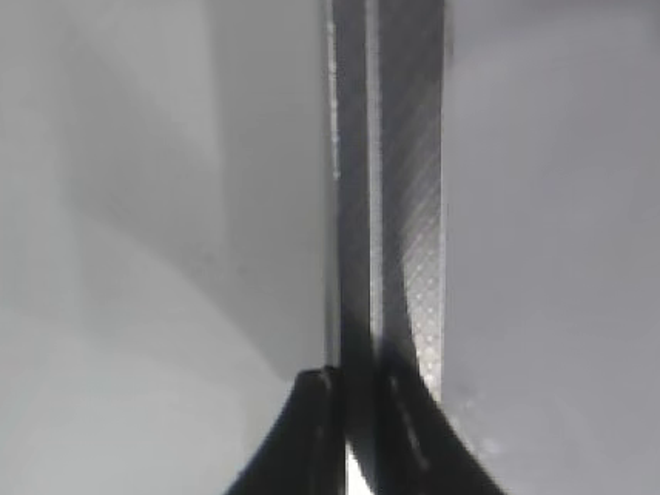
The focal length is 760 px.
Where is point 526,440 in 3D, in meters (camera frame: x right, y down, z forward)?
(0.033, 0.032, 0.127)

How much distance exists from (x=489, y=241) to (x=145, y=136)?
5.2cm

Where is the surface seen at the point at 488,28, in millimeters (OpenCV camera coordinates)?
(21, -29, 100)

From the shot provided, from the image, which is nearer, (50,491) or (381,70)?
(381,70)

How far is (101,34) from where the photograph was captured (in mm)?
103

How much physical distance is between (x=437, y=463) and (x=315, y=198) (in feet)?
0.134

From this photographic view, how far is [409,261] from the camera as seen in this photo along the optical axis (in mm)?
111

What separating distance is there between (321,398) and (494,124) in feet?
0.147

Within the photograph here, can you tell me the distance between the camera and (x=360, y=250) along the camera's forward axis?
11.0 cm

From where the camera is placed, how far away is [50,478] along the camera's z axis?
12.8 cm

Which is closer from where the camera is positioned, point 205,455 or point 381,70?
point 381,70

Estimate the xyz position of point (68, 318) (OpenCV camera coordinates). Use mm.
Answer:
(-40, 11, 118)

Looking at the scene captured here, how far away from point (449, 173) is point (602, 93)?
24 millimetres

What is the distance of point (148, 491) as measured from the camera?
0.129 m

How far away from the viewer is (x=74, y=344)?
0.392 ft

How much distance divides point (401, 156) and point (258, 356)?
0.041 meters

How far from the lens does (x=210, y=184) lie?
0.363ft

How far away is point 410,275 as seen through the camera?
11.2 centimetres

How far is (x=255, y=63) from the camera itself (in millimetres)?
103

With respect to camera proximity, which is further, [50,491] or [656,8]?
[50,491]

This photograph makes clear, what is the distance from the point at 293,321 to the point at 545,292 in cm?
3.9
